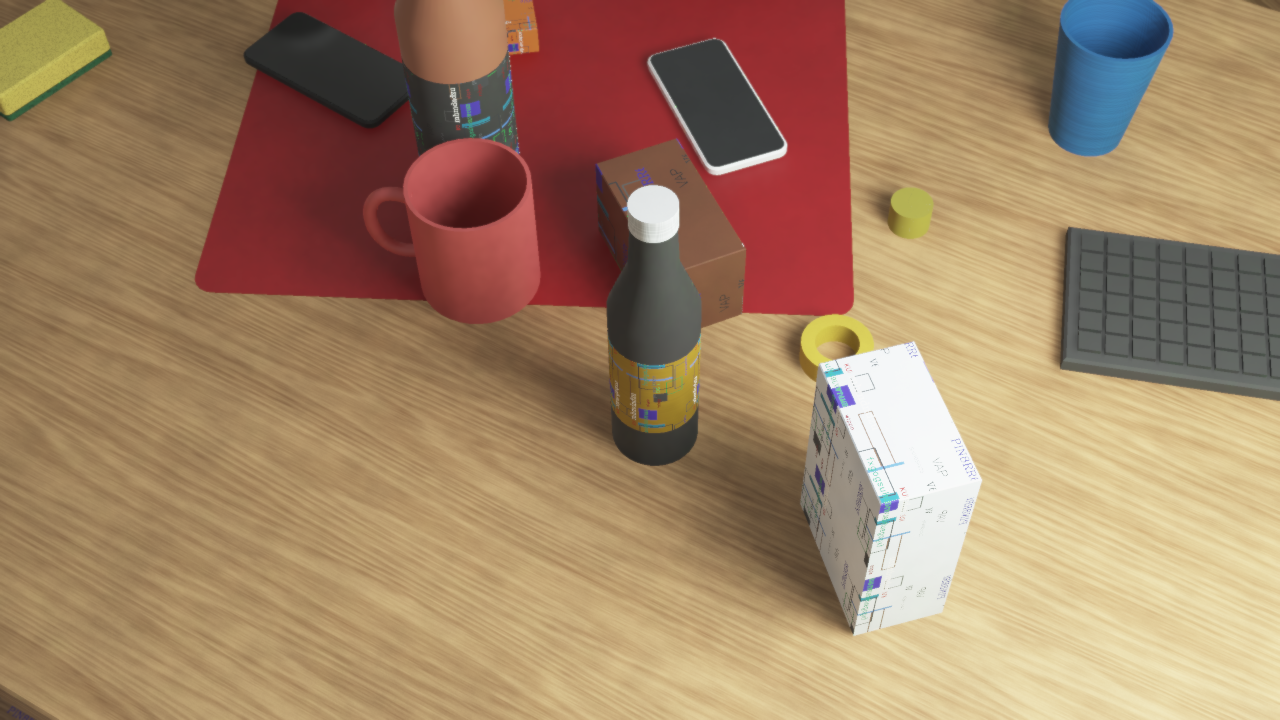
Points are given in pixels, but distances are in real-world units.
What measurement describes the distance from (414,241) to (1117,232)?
0.533 metres

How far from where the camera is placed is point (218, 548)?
3.400ft

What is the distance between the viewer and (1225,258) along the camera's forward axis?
1156 mm

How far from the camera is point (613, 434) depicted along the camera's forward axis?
1079mm

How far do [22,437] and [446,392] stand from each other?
29.7 cm

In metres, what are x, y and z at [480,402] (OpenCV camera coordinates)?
(-0.113, 0.030, 1.106)

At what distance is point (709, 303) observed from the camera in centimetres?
112.3

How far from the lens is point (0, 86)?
126.6 cm

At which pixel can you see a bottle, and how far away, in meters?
(654, 337), 0.959 meters

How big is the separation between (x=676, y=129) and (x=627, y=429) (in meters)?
0.323

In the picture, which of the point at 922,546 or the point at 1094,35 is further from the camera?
the point at 1094,35

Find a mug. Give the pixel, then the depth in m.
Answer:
(467,258), 1.089 m

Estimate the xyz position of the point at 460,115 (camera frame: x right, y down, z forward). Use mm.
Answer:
(-128, -174, 1109)

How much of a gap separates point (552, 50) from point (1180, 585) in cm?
66.9

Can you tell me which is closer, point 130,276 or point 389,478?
point 389,478

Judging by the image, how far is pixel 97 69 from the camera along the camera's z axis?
4.328 feet

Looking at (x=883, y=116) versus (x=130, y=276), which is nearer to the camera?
(x=130, y=276)

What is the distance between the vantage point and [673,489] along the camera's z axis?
106.0 cm

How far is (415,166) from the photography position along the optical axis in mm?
1105
